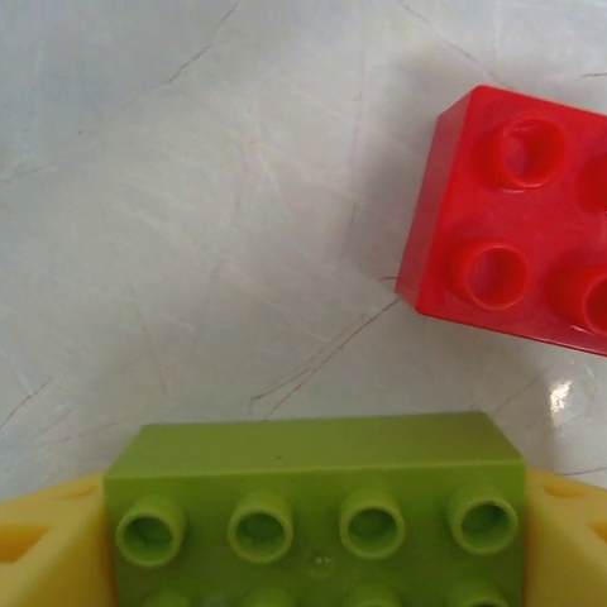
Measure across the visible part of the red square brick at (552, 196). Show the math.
Actual size ≈ 3.1 cm
Edges: (517, 336), (575, 109)
Apparent size = √((575 - 517)² + (336 - 109)²) = 234 px
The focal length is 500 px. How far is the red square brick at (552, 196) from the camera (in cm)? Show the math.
Distance = focal length · actual size / apparent size = 500 · 3.1 / 234 = 6.6 cm
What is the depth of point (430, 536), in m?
0.074
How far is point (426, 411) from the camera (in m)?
0.091
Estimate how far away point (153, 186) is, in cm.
8.4
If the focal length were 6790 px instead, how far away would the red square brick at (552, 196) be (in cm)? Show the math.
Distance = focal length · actual size / apparent size = 6790 · 3.1 / 234 = 90.0 cm
